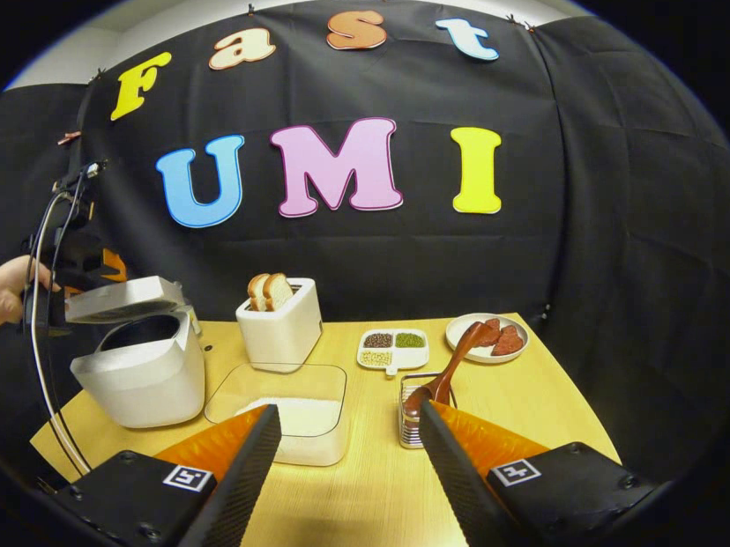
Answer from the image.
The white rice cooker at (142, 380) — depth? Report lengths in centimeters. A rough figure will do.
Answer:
31 cm
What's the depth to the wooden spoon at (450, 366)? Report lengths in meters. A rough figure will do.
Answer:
0.37 m
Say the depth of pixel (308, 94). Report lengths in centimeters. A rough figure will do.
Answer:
65 cm
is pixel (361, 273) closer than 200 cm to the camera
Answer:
yes
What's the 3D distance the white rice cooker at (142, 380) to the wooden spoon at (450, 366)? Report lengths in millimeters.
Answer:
479 mm
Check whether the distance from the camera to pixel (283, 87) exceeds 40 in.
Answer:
no
